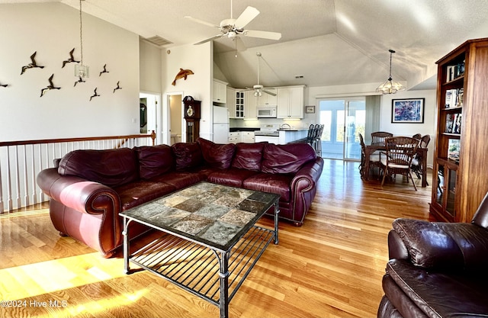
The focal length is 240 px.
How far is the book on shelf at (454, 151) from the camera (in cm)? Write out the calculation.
Edges: (454, 138), (453, 160)
True size ≈ 27.9 cm
Size in pixels = √((454 − 453)² + (160 − 138)²) = 22 px
Depth = focal length × true size / size in pixels = 240 × 27.9 / 22 = 304.4 cm
